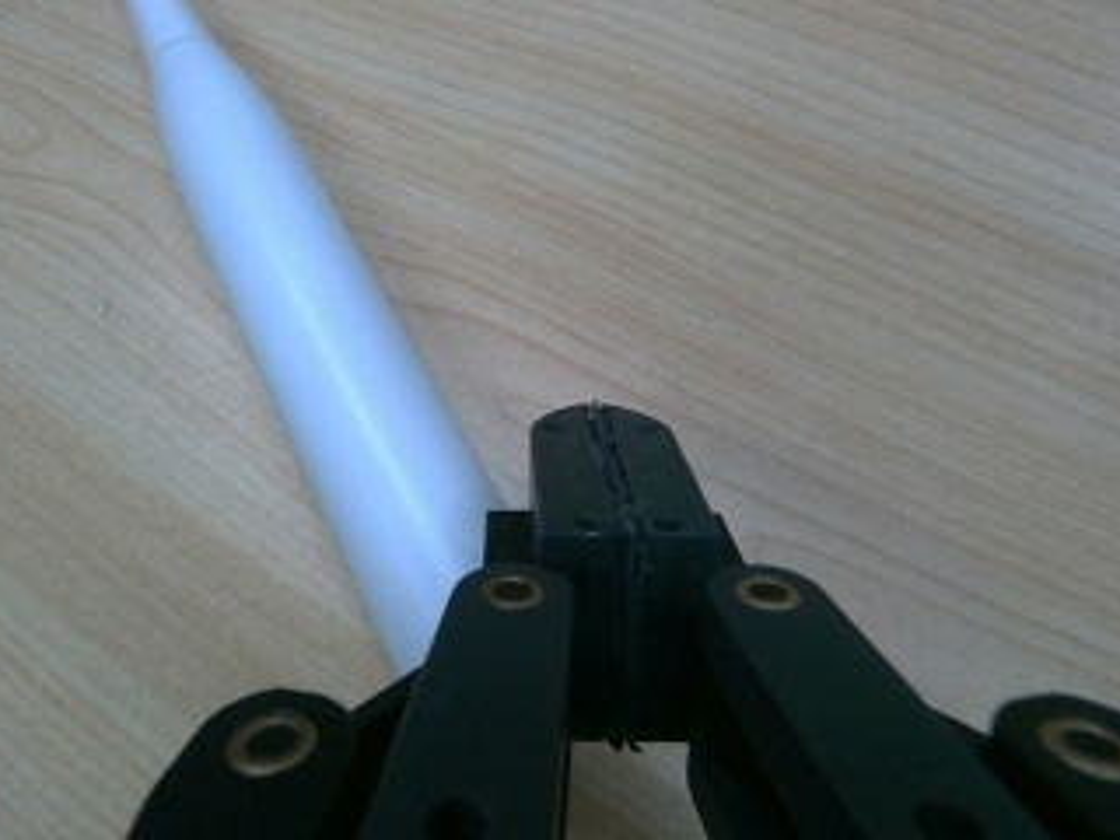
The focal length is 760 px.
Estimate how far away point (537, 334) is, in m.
0.142
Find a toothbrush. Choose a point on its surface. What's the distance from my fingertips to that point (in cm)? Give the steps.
Where the fingertips would meet: at (591, 463), depth ~ 11.2 cm
Toothbrush: at (390, 463), depth ~ 10.0 cm
Forward = object depth - fingertip depth = 10.0 - 11.2 = -1.2 cm
Right of the fingertips ~ -2.7 cm
Down from the fingertips ~ -0.1 cm
Total distance = sqrt(forward**2 + right**2 + down**2) = sqrt((-1.2)**2 + (-2.7)**2 + (-0.1)**2) = 3.0 cm
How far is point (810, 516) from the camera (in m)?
0.127
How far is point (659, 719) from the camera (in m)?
0.077
